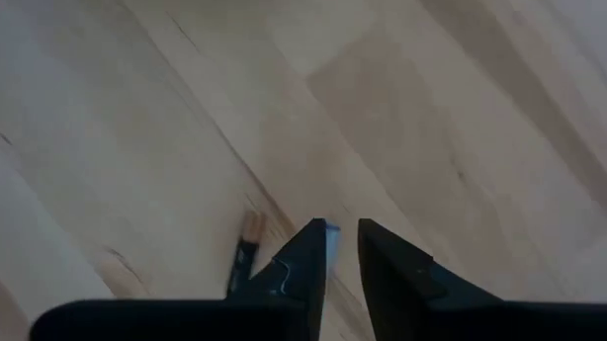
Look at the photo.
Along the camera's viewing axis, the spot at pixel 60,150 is 158 millimetres out.
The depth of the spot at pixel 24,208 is 159 millimetres.
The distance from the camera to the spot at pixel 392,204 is 155 millimetres.
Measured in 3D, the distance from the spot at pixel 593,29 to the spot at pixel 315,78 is 136 millimetres.
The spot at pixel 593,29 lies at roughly 153 millimetres from the camera.
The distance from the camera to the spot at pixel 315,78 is 155 millimetres.
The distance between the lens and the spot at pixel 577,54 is 153 millimetres.
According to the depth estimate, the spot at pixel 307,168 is 156 millimetres from the camera.
